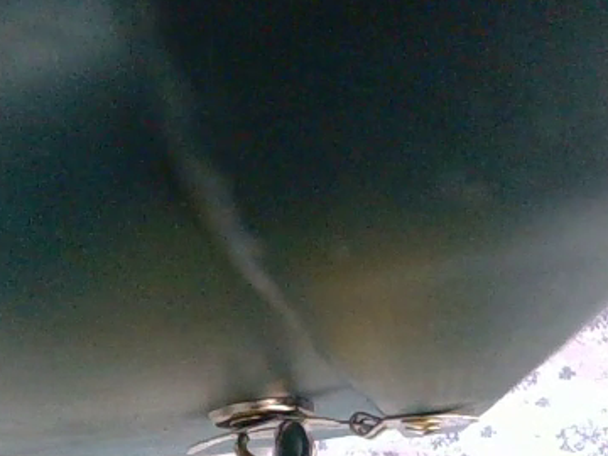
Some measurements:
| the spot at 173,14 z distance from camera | 36 mm |
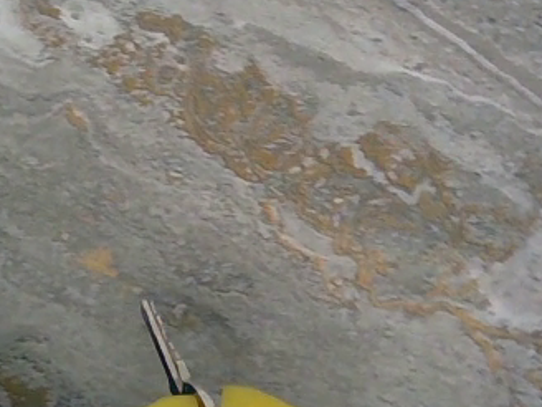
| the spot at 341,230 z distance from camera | 171 mm |
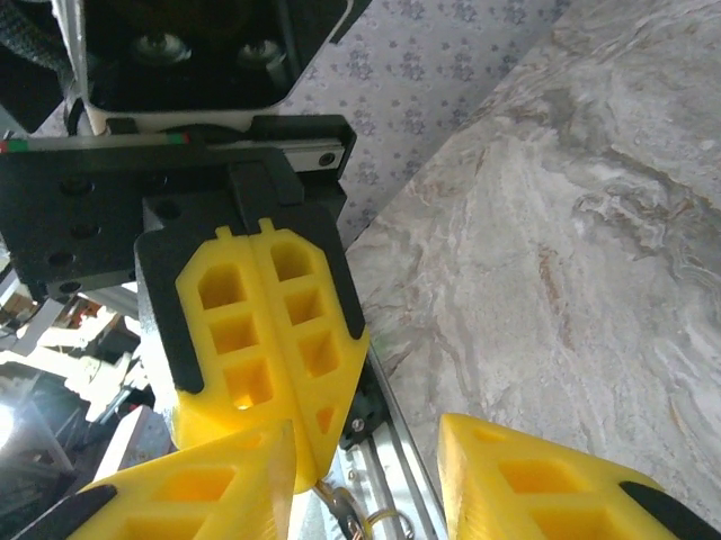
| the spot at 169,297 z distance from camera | 98 mm |
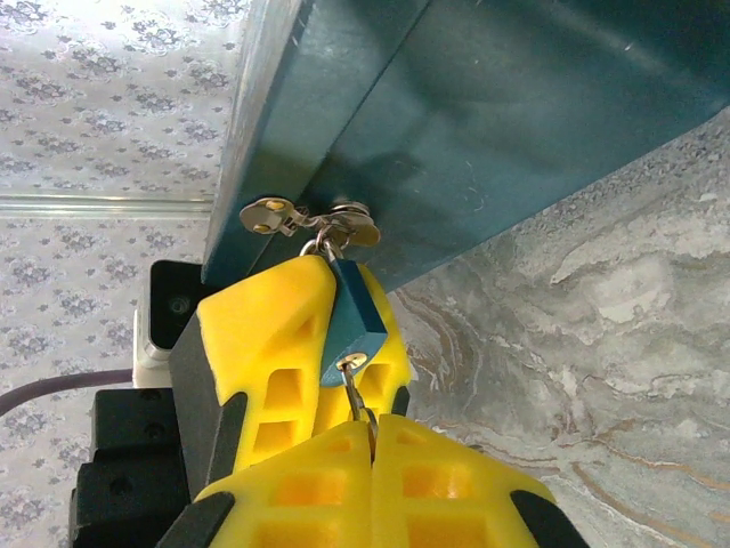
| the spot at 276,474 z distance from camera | 70 mm |
